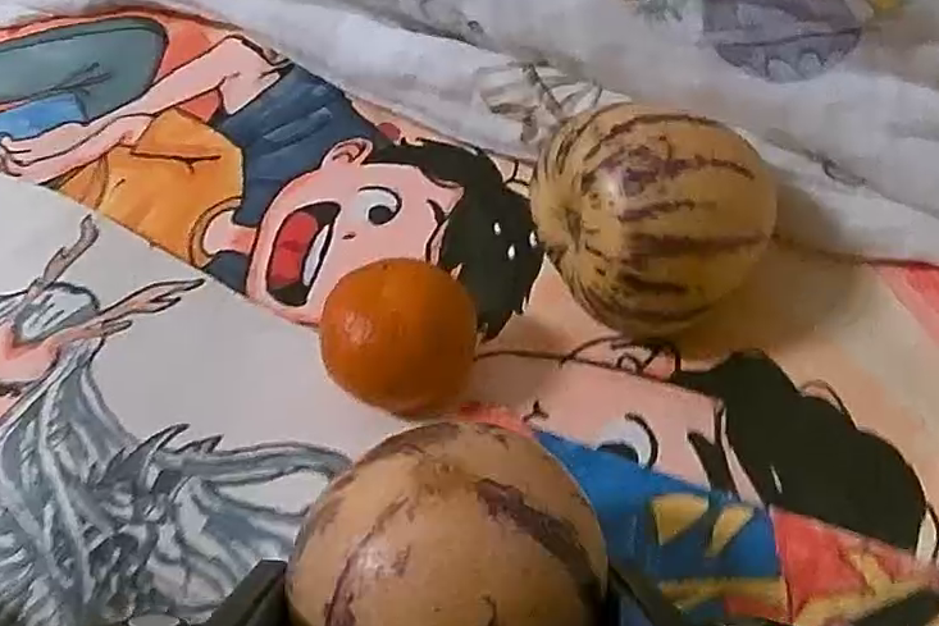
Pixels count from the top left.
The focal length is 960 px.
Please state which is smaller in reality, the striped melon @ 653,206 or the orange @ 397,321.
the orange

What is the camera-frame offset (left/right, up/down, forward/back) of the striped melon @ 653,206 relative to the orange @ 397,321? Use meters.
right by 0.052 metres, up by 0.023 metres, back by 0.011 metres

